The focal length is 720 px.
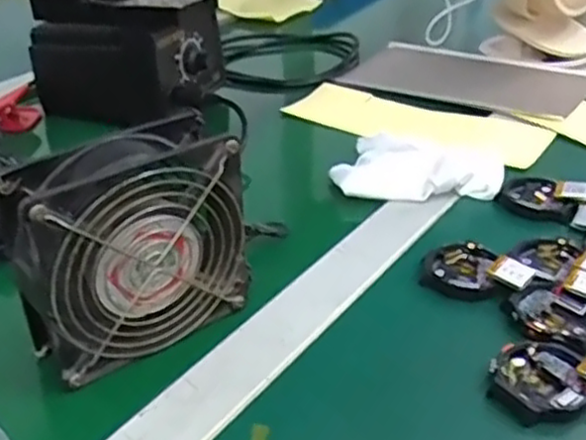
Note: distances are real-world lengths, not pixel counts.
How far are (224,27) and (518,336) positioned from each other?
68.9 cm

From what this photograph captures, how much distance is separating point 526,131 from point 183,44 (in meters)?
0.328

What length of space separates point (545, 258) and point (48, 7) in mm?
503

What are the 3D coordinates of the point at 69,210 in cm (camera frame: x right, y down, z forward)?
(-10.8, -0.5, 35.1)

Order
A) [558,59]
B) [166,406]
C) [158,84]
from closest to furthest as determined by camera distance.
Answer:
[166,406]
[158,84]
[558,59]

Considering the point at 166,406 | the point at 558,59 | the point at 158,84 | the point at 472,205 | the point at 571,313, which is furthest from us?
the point at 558,59

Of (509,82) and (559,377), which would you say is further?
(509,82)

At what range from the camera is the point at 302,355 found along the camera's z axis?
40.6 centimetres

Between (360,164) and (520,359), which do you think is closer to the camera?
(520,359)

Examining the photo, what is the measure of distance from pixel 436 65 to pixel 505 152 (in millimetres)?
203

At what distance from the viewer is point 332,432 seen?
0.366 meters

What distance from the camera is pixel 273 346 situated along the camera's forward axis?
0.410 metres

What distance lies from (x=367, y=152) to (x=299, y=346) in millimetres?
234

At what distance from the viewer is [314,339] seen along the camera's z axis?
16.45 inches

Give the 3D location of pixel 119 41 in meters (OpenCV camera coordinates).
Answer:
(-0.155, -0.160, 0.647)

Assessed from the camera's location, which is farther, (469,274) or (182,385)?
(469,274)

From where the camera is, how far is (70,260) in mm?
356

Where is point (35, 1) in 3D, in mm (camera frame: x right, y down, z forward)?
(-245, -207, 690)

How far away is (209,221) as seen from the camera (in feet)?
1.327

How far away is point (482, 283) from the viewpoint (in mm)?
445

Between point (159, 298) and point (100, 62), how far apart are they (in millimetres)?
337

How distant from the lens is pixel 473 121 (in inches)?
27.22

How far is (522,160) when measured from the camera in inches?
26.32
